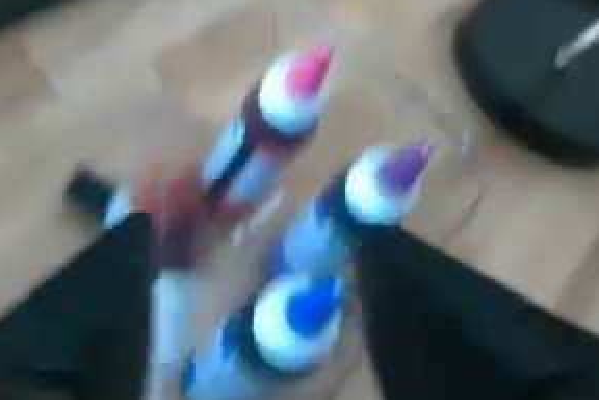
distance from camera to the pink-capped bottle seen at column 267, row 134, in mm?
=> Its depth is about 294 mm.
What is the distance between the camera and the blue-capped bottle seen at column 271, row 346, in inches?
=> Roughly 8.9 in.
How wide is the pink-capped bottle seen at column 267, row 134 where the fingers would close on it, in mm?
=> Maybe 34 mm.
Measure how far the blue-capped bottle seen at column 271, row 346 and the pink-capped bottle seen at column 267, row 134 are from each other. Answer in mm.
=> 98 mm
